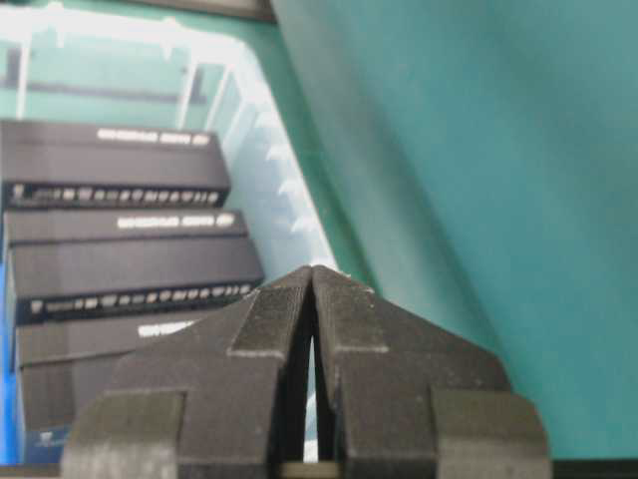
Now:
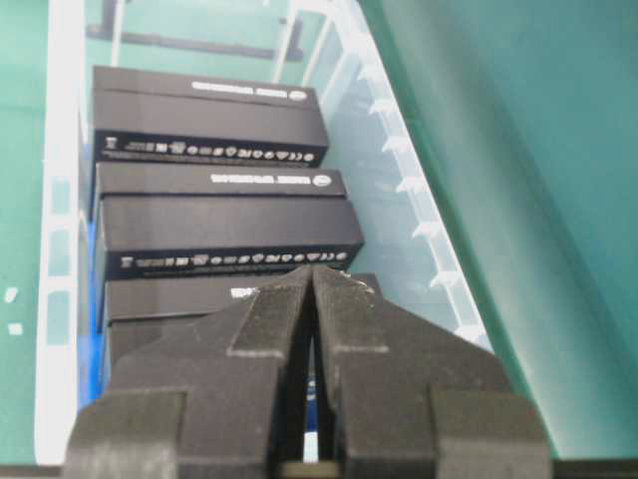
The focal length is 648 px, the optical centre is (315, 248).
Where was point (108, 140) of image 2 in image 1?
[15, 189]
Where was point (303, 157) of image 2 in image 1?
[207, 197]
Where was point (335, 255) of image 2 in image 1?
[239, 289]
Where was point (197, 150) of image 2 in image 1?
[104, 195]
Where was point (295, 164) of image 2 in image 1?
[199, 205]
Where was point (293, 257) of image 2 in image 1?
[199, 294]
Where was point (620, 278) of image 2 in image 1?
[501, 297]
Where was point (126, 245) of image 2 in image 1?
[36, 291]
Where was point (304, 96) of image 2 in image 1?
[207, 140]
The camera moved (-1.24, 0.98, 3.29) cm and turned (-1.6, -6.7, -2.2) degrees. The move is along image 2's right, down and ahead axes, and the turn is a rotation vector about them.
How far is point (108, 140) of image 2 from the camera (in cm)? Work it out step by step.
Same point in image 1: (15, 189)
Lens distortion: small
With the camera's turn undone = (15, 189) rotated by (1.6, 6.7, 2.2) degrees = (105, 164)
Disparity in y = 164 - 140 = 24 px
Pixels from centre = 164 - 248 = -84 px
Depth = (focal length × move down - pixels from centre × move ahead) / disparity = (648 × 0.98 - (-84) × 3.29) / 24 = (635.04 - (-276.36)) / 24 = 911.4 / 24 = 38.0 cm
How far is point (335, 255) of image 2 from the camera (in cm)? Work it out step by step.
Same point in image 1: (239, 289)
Lens distortion: small
With the camera's turn undone = (239, 289) rotated by (1.6, 6.7, 2.2) degrees = (314, 269)
Disparity in x = 314 - 335 = -21 px
Pixels from centre = 314 - 315 = -1 px
Depth = (focal length × move right - pixels from centre × move ahead) / disparity = (648 × (-1.24) - (-1) × 3.29) / (-21) = (-803.52 - (-3.29)) / (-21) = -800.23 / (-21) = 38.1 cm
